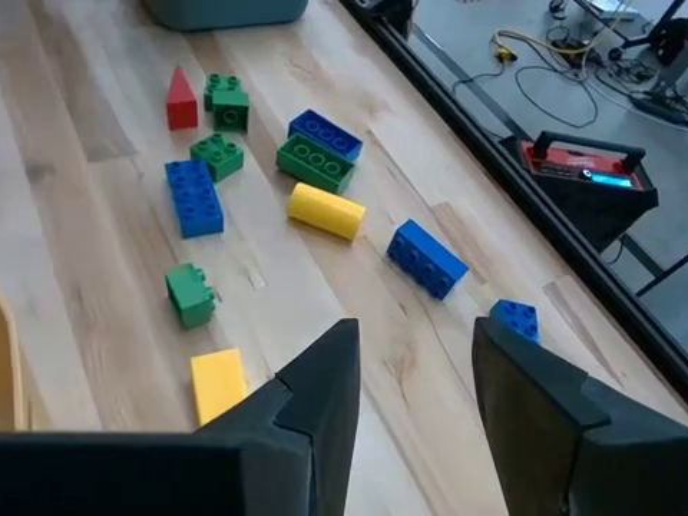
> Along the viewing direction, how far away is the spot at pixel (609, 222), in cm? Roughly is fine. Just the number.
145
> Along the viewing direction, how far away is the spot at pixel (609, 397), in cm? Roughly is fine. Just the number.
7
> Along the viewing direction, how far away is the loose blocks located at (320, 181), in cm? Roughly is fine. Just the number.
41
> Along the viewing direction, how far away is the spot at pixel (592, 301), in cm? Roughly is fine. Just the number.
42
